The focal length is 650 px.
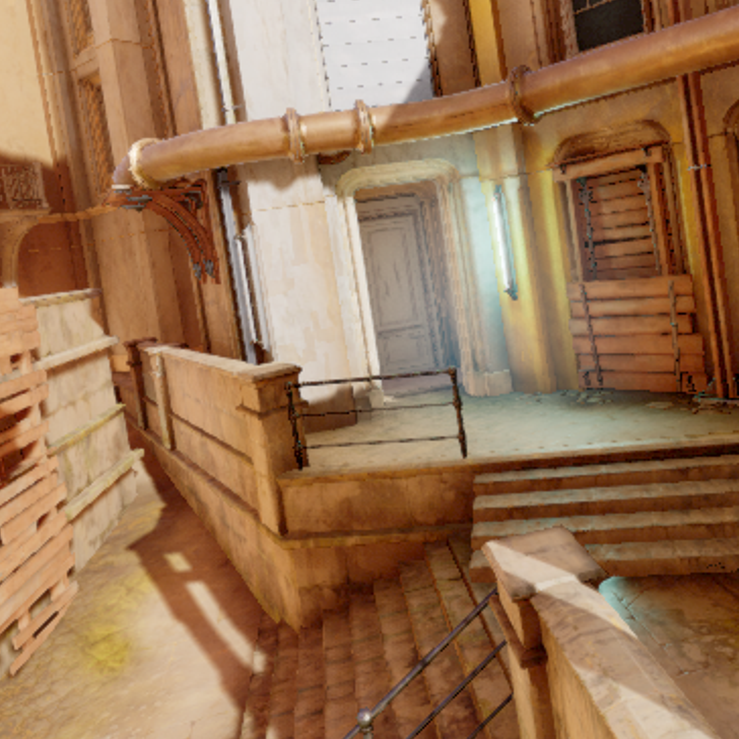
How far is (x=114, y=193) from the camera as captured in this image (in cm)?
959

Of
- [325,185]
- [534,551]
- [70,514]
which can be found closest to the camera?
[534,551]

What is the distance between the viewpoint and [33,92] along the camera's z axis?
1781 centimetres

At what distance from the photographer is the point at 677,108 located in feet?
23.3

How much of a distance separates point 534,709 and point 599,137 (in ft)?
22.2

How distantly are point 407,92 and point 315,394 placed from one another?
4487 millimetres

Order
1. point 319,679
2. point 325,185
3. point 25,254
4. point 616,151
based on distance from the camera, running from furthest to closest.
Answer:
point 25,254, point 325,185, point 616,151, point 319,679

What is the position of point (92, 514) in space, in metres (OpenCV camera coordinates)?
(-4.30, 2.17, 11.28)

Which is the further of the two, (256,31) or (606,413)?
(256,31)

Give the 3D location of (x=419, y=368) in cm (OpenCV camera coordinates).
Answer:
(97, -9, 1228)

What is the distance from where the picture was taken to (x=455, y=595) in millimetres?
6253

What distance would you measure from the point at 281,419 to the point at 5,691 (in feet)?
14.5

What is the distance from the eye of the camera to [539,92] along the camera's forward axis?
7172mm

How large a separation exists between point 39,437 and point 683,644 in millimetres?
8179

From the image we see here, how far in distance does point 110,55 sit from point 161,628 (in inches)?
531

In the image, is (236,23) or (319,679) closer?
(319,679)

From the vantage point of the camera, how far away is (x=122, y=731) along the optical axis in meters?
7.73

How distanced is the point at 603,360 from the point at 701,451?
247cm

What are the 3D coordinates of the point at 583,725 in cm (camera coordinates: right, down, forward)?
(101, 161, 322)

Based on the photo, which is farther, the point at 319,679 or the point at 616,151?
the point at 616,151

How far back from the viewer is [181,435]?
11861 mm

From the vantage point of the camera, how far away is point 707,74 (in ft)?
22.2

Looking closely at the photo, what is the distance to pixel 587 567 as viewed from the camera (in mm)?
3679
